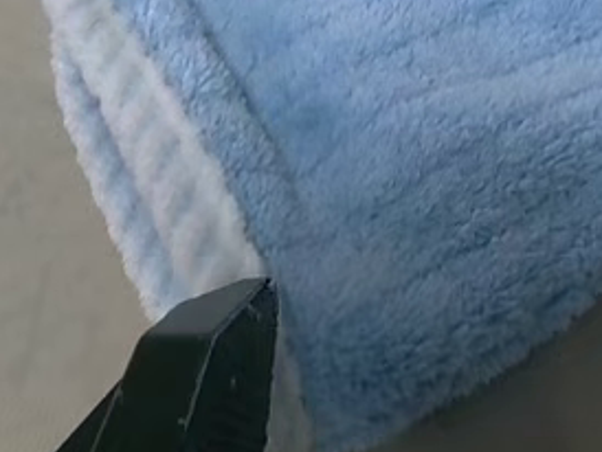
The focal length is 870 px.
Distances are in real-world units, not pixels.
Straight-line distance, the spot at (343, 358) to the spot at (438, 200): 2.5 centimetres.
Measured from the camera, the spot at (297, 196) is 11.6 centimetres away.
The spot at (471, 387) appears at a camera distance of 11.0 centimetres.
The camera sees the spot at (343, 358) at a depth of 10.8 centimetres.
Straight-line distance, the spot at (471, 387) to the spot at (387, 119): 3.9 centimetres.
Along the camera's viewing axis, the spot at (258, 148) is 11.8 centimetres out.
